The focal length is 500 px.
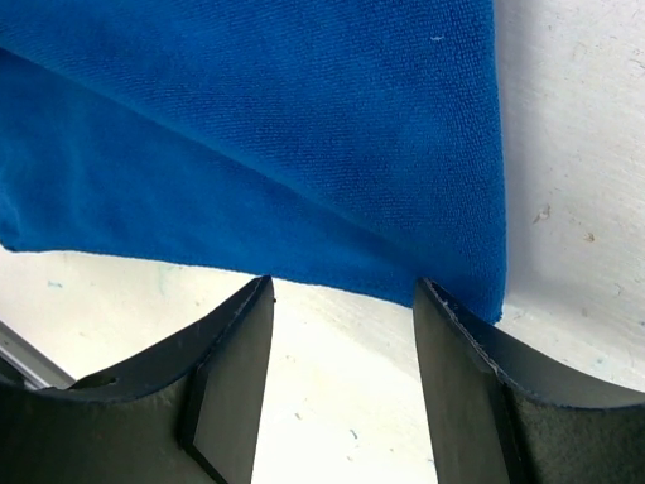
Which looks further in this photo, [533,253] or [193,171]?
[193,171]

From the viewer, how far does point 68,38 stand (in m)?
0.186

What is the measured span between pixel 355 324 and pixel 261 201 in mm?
64

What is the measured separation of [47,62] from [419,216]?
0.505 ft

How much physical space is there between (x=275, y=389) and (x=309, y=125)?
0.144m

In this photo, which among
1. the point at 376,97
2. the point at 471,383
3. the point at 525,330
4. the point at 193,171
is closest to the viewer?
the point at 471,383

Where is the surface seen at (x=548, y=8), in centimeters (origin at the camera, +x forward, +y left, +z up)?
(12.5, -5.9, 6.1)

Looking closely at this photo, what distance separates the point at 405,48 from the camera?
13.7 cm

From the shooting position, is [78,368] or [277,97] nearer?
[277,97]

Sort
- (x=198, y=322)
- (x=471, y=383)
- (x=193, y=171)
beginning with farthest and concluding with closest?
(x=193, y=171) > (x=198, y=322) > (x=471, y=383)

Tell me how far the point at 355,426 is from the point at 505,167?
0.464ft

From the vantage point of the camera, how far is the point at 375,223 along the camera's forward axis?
0.162 metres

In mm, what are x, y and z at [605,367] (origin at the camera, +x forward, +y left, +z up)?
(157, -92, -41)

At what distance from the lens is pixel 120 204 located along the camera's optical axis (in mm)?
224

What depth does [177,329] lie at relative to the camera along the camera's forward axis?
27.0 cm

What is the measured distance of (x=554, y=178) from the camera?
142 millimetres

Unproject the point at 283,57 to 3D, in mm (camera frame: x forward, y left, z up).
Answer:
(154, 12, 58)

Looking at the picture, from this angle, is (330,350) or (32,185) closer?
(330,350)

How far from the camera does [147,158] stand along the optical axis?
0.678 ft

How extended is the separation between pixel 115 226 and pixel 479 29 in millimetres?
178

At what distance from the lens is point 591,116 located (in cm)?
13.0

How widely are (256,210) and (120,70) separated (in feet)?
0.228

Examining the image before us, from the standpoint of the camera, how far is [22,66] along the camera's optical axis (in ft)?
0.740
